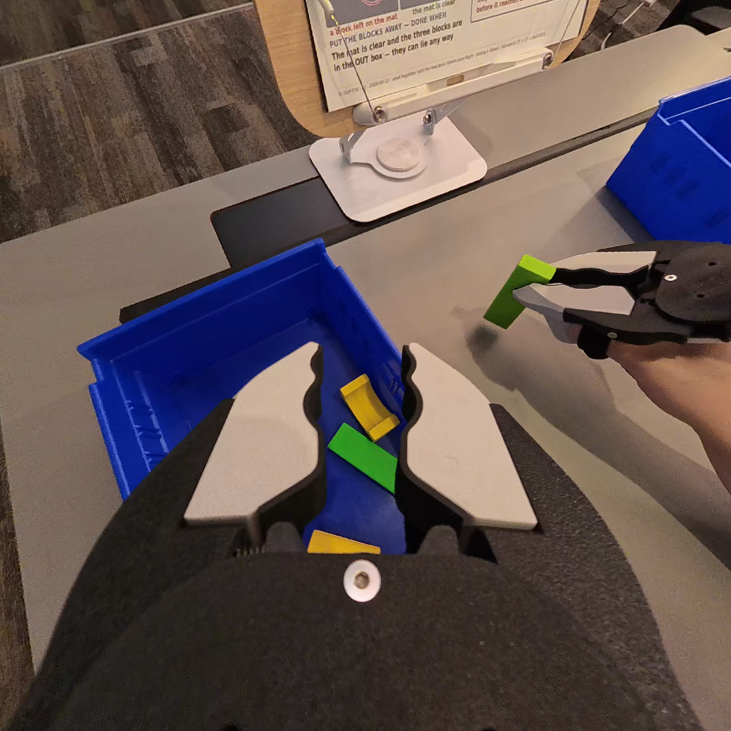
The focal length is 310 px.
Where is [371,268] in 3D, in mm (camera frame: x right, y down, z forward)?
(7, -122, 387)

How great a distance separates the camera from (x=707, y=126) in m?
0.43

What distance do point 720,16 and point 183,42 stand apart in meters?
2.35

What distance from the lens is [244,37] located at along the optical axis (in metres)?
1.75

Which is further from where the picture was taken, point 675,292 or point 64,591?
point 64,591

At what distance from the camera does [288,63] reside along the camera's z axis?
240mm

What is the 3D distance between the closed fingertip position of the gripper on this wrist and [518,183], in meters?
0.45

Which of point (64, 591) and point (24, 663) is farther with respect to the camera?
point (24, 663)

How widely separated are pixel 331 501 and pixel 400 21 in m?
0.42

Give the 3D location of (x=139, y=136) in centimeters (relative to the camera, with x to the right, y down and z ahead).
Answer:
(-108.7, -110.1, 147.5)

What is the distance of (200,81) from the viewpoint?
1616 millimetres

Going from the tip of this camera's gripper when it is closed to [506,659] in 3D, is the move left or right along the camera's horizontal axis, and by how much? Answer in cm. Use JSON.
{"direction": "right", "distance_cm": 2.0}

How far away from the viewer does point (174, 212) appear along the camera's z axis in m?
0.41

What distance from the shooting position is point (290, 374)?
0.10 metres

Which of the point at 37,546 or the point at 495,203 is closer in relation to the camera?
the point at 37,546

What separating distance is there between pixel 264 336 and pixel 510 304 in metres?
0.26

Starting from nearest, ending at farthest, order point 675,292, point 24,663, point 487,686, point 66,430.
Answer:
point 487,686 < point 675,292 < point 66,430 < point 24,663

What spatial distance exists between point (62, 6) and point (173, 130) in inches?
54.84

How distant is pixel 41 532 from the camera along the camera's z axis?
0.28 m

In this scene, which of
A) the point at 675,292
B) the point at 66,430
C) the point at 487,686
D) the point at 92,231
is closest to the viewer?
the point at 487,686

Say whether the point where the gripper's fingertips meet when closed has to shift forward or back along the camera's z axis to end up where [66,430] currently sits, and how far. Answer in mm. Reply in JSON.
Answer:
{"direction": "forward", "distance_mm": 168}

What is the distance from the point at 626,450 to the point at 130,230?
63.6cm

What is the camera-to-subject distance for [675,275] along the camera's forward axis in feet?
0.70

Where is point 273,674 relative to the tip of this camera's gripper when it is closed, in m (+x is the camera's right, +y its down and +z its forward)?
(-0.011, 0.048, -0.104)

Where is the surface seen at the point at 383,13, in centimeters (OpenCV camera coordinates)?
(1.5, -27.8, 24.2)

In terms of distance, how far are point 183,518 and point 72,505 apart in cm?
34.7

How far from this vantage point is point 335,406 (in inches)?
12.82
